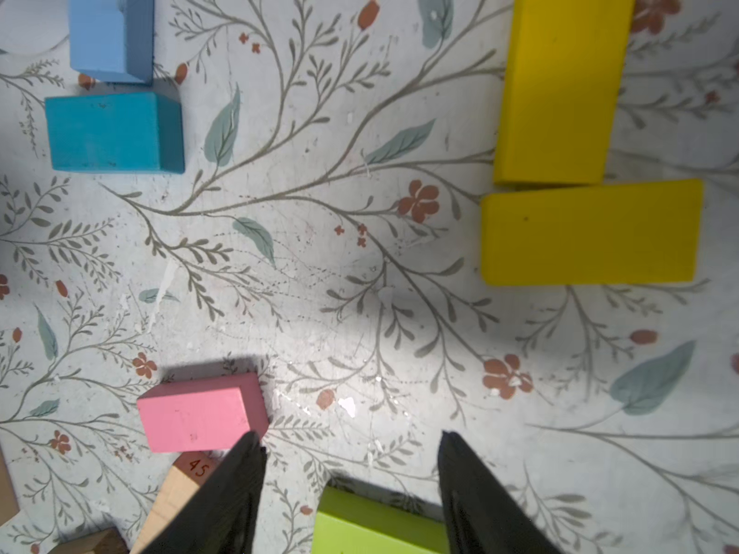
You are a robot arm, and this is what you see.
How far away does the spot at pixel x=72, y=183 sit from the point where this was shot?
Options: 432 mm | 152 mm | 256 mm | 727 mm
152 mm

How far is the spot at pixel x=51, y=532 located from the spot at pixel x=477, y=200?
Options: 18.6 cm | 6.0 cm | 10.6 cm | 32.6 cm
32.6 cm

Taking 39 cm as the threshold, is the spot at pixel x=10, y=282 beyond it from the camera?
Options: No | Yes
No

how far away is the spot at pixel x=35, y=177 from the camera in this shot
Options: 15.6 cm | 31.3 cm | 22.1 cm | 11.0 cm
15.6 cm

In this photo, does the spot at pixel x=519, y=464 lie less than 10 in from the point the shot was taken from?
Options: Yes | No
Yes

